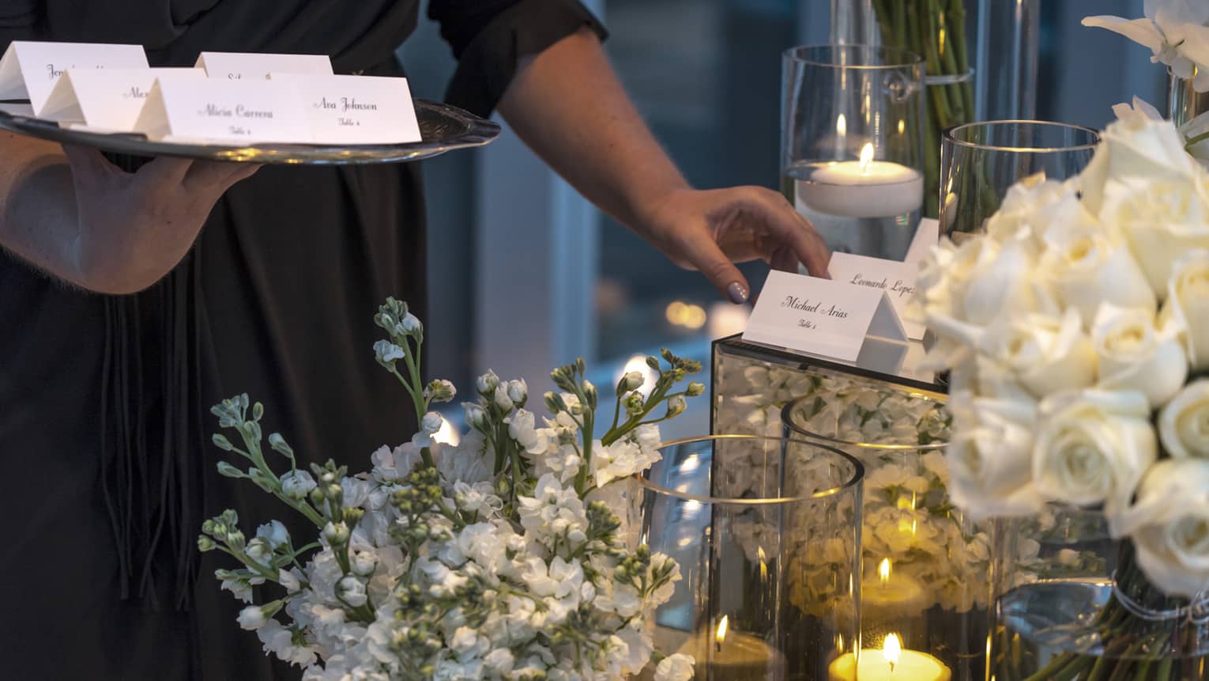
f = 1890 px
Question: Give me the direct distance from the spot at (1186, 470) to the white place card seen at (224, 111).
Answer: 53.2 cm

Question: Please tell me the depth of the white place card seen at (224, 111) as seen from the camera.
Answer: 102.4 cm

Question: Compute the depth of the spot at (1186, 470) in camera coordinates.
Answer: 85.1 cm

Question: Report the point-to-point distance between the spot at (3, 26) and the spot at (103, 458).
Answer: 31.9 cm

